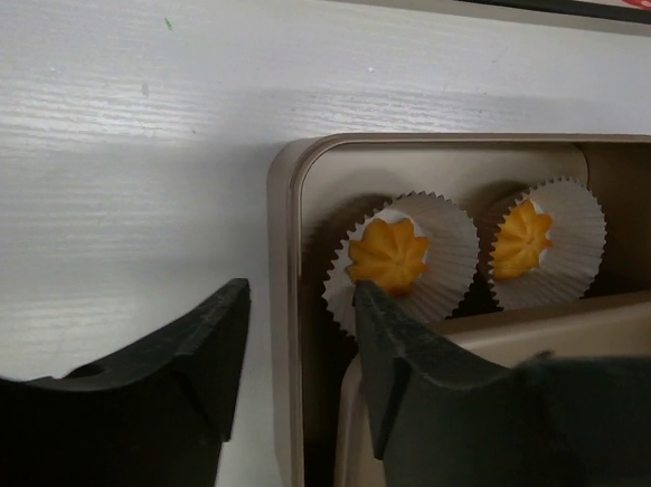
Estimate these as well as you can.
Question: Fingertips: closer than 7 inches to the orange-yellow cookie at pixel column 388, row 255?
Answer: yes

